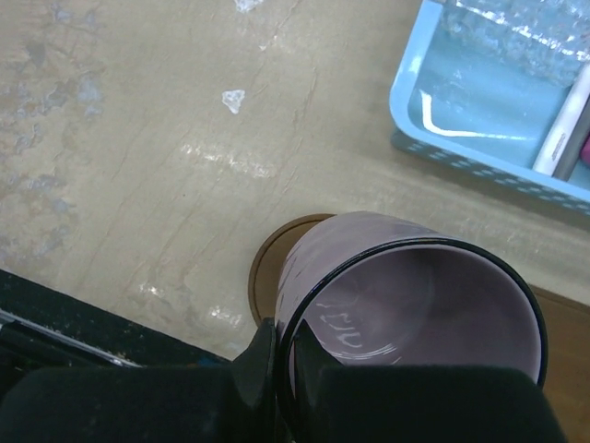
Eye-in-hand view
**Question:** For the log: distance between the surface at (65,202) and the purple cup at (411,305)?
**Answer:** 10.2 inches

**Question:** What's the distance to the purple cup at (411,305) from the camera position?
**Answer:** 7.3 inches

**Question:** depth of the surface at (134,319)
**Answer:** 11.8 inches

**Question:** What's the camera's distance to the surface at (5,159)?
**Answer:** 11.9 inches

